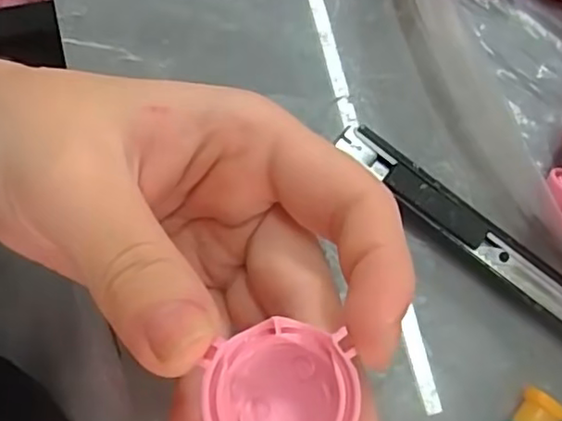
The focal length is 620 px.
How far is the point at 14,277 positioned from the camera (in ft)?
1.146

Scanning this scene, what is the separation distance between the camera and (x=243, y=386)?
125 millimetres

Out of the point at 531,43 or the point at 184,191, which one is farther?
the point at 531,43

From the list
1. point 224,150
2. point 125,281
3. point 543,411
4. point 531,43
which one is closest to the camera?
point 125,281

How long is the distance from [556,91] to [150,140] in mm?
143

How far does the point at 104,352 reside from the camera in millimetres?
351

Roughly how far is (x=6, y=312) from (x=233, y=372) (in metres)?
0.265

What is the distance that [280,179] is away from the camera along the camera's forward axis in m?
0.144

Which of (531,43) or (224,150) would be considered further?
(531,43)

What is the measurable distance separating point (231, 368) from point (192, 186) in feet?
0.172

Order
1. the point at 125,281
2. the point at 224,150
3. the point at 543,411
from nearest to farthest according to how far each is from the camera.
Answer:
the point at 125,281
the point at 224,150
the point at 543,411

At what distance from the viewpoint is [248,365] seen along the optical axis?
12.4 cm

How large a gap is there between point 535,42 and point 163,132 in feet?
0.458

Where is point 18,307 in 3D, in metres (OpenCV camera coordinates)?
(-0.144, 0.053, 0.347)

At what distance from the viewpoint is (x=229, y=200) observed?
15.1 cm

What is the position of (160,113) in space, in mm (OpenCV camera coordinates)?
(-28, -23, 149)

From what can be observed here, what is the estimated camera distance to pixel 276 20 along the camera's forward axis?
213 mm

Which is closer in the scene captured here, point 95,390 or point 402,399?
point 402,399

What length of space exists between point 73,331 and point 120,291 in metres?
0.245

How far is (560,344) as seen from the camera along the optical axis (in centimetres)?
18.7

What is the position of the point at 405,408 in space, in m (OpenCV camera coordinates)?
(0.038, 0.061, 0.187)

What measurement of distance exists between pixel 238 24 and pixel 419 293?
11.0 cm

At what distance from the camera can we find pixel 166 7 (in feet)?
0.722
